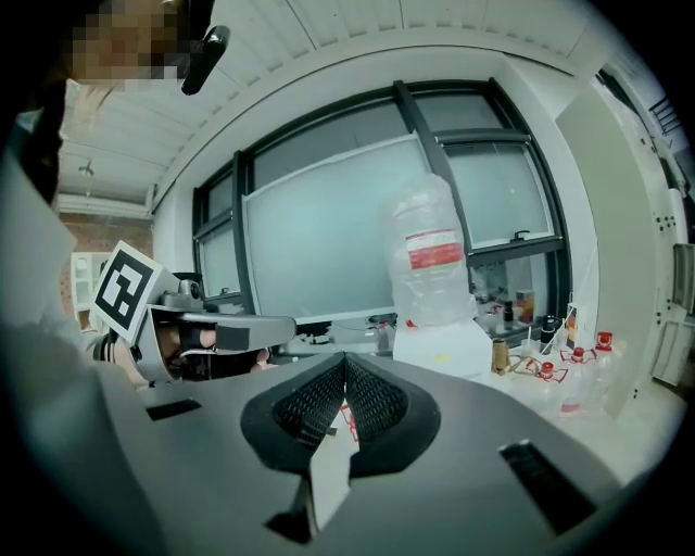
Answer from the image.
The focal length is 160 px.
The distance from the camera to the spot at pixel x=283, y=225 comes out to 1.30 m.
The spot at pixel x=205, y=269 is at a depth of 1.71 m.
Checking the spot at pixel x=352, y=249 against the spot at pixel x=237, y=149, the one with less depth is the spot at pixel x=352, y=249.
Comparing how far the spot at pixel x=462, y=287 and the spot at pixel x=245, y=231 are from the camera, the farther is the spot at pixel x=245, y=231.
